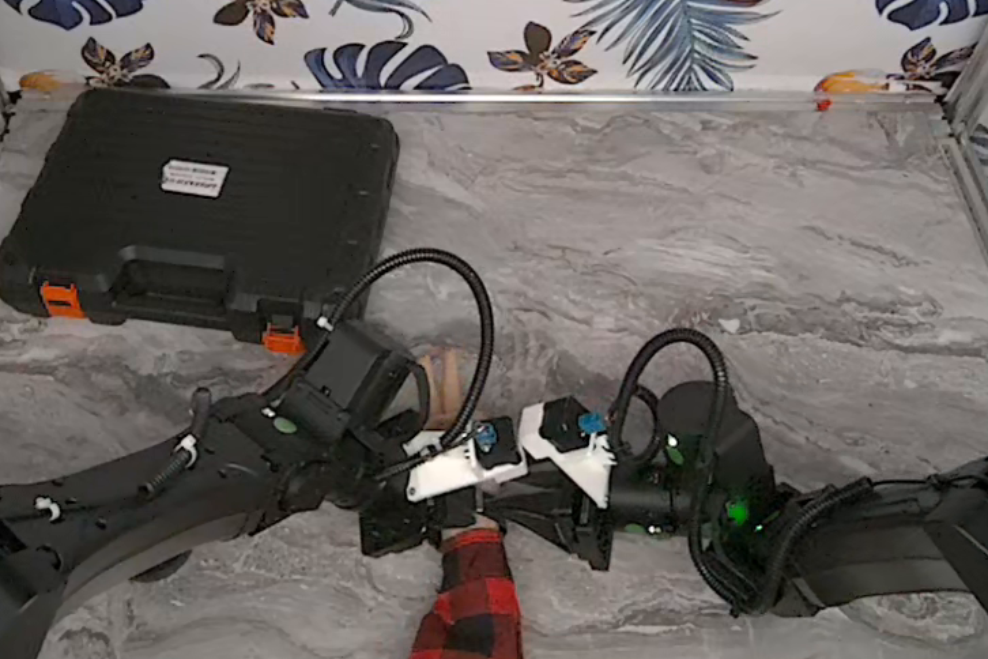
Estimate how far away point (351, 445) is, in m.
0.73
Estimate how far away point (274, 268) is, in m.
1.00
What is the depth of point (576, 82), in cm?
127.2
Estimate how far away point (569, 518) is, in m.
0.80
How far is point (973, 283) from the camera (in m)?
1.08
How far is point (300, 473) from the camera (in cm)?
64.1
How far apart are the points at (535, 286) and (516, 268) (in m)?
0.03
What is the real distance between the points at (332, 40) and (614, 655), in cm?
73.7
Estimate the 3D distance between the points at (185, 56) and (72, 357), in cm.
41.5
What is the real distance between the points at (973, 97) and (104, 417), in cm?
105.7
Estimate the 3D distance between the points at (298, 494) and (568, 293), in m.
0.49
